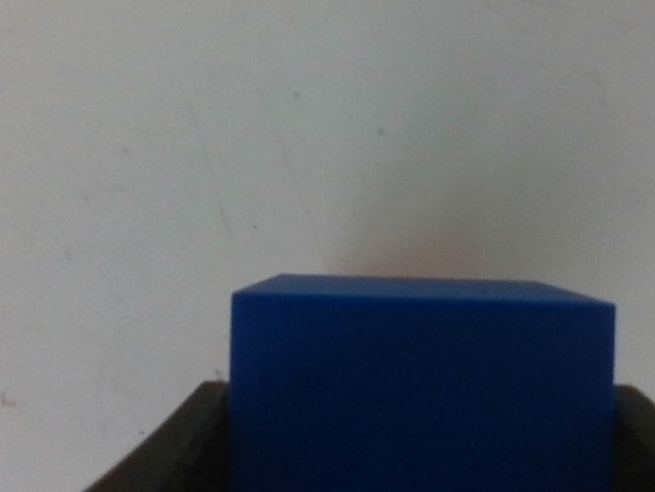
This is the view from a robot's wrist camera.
The distance between the lens and the spot at pixel (x=264, y=18) is 27.0 cm.
The distance between the lens and the spot at pixel (x=557, y=99) is 26.5 cm.
The distance between the lens and the spot at pixel (x=385, y=43) is 27.0 cm.
The distance between the lens and the blue cube at pixel (x=422, y=408) is 11.5 cm.
The distance between the lens and the spot at pixel (x=178, y=202) is 26.2 cm.
The distance between the lens and the spot at pixel (x=269, y=113) is 26.5 cm.
Of the spot at pixel (x=371, y=14) and the spot at pixel (x=280, y=441), the lower depth value goes to the spot at pixel (x=280, y=441).
In the real scene, the spot at pixel (x=264, y=18) and the blue cube at pixel (x=422, y=408) are separated by 18.8 cm, point to point.
